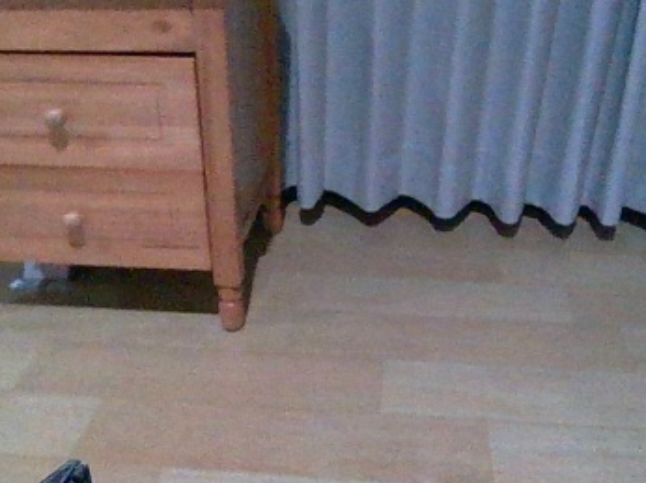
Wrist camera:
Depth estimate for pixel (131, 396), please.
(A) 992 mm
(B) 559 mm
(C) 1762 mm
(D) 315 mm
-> A
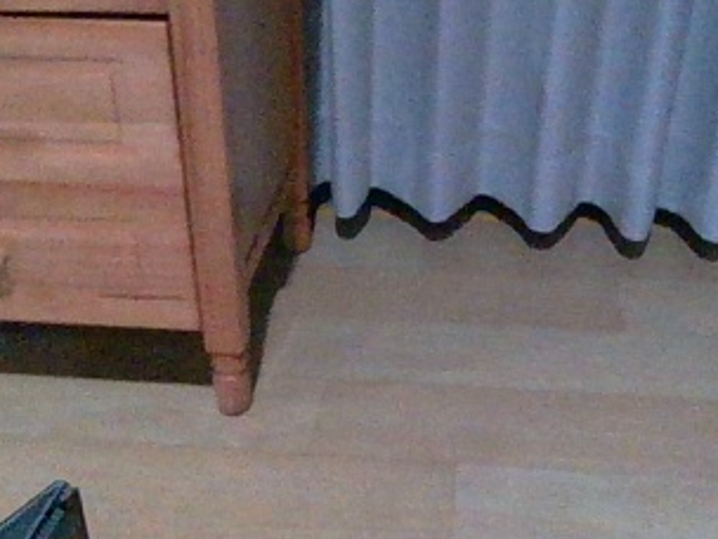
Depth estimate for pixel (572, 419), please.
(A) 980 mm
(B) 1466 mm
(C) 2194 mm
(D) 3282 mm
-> A
